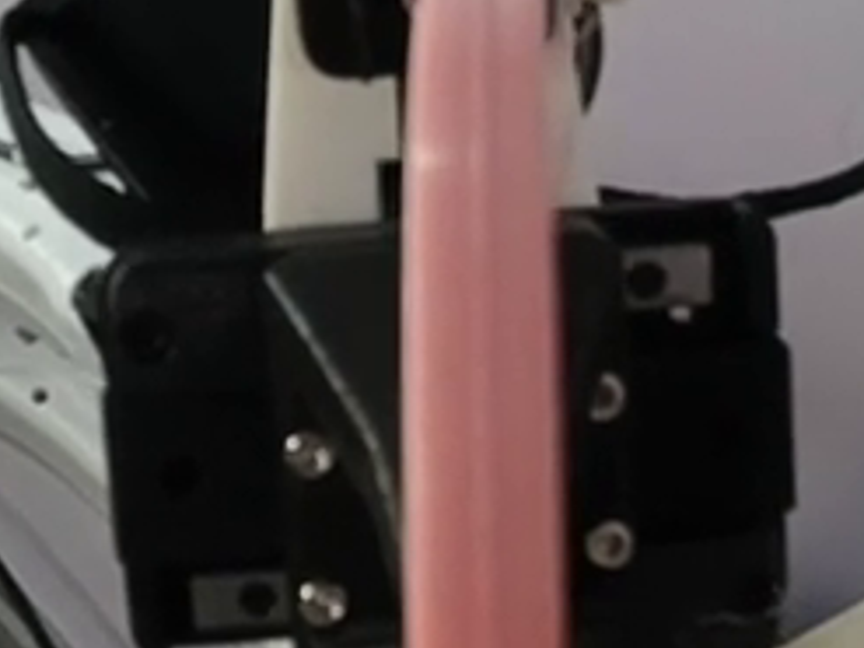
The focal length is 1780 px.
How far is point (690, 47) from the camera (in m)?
0.699
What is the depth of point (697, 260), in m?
0.264
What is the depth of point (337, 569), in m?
0.230
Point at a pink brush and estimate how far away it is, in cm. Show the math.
Position in the image: (484, 520)
Endpoints: (409, 488), (562, 485)
Apparent size = √((562 - 409)² + (488 - 485)²) = 153 px
Actual size ≈ 1.0 cm
Distance from the camera = focal length · actual size / apparent size = 1780 · 1.0 / 153 = 11.6 cm
